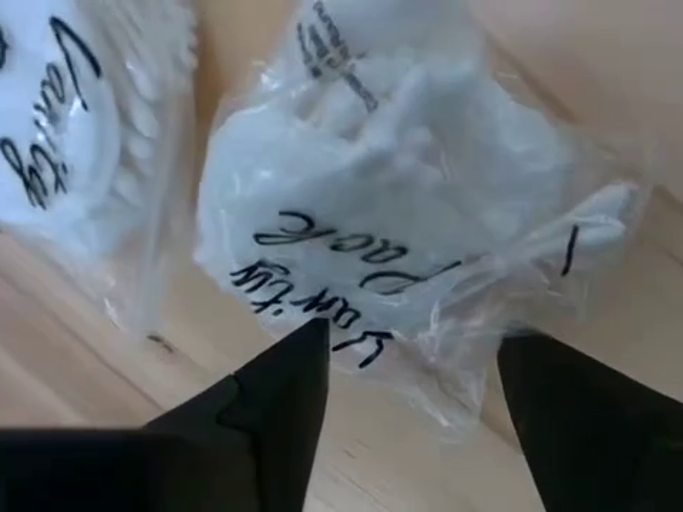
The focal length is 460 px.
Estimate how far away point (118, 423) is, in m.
0.17
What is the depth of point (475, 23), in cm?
9.7
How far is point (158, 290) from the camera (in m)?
0.15
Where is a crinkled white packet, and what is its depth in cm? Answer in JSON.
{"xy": [406, 205], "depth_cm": 7.7}
